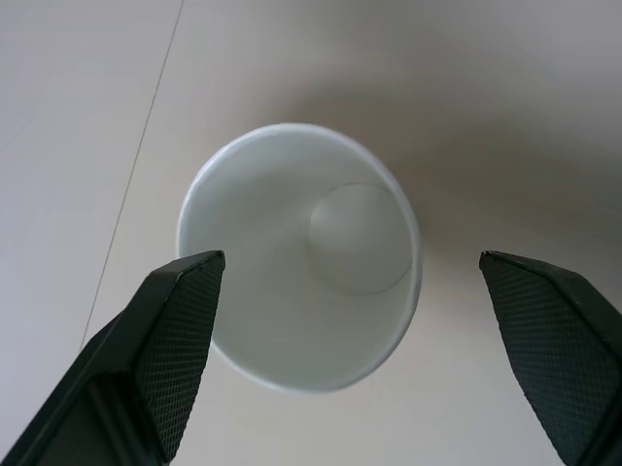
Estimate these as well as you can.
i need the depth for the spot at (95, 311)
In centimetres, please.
29.8 centimeters

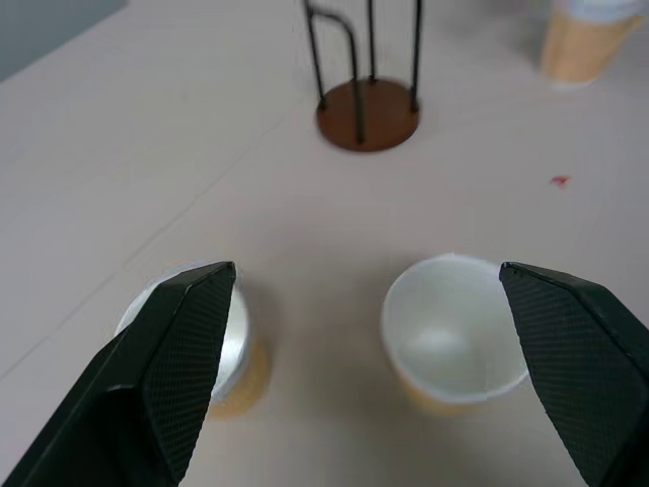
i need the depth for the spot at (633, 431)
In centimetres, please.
6.1 centimeters

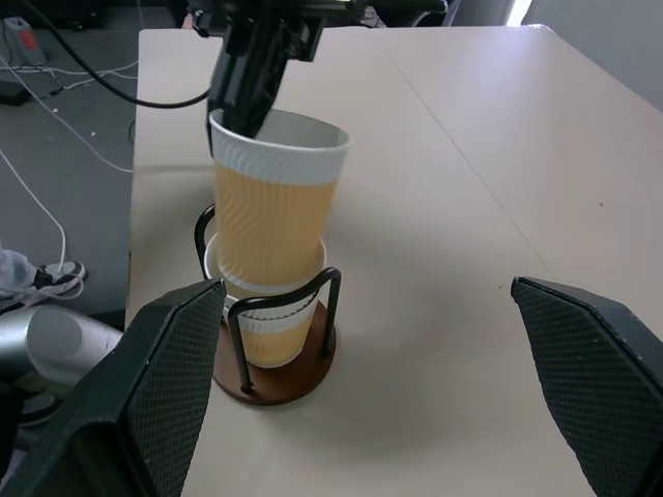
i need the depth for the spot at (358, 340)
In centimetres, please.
34.1 centimeters

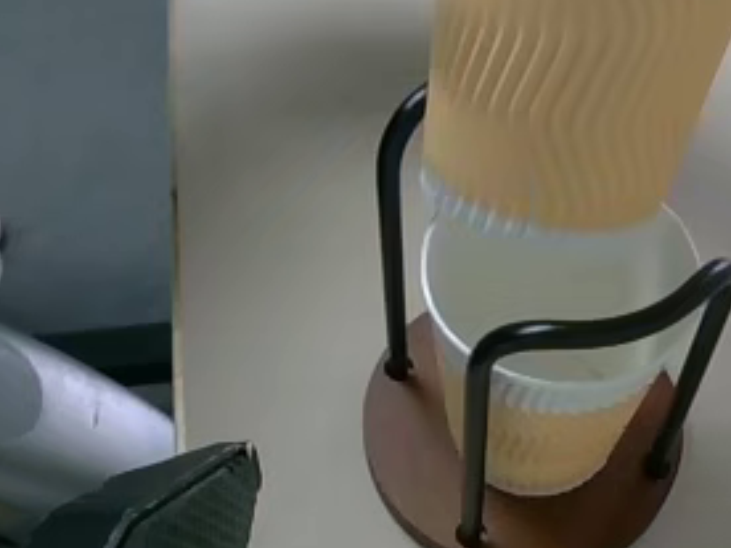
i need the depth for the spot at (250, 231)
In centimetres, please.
40.1 centimeters

